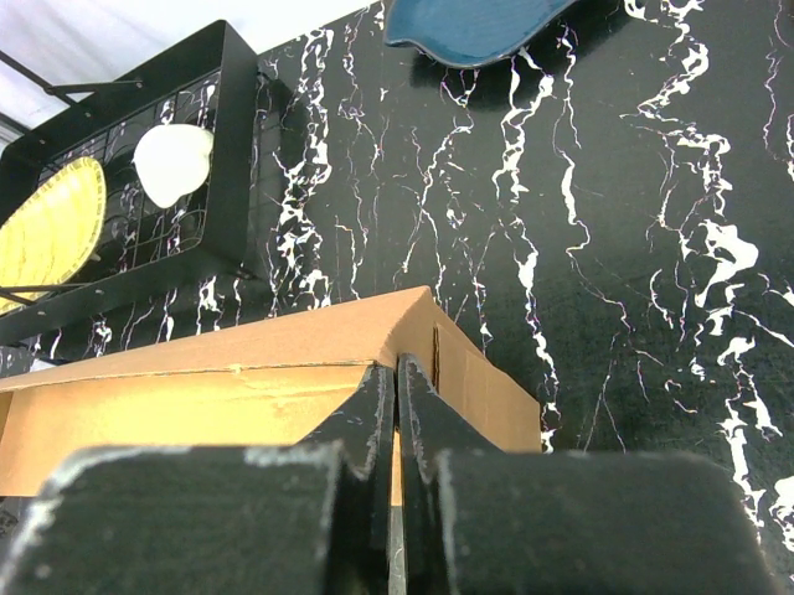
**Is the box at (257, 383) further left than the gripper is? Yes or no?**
yes

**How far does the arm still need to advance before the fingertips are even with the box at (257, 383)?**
The fingertips would draw level with the box at (257, 383) after a forward move of 2.1 centimetres.

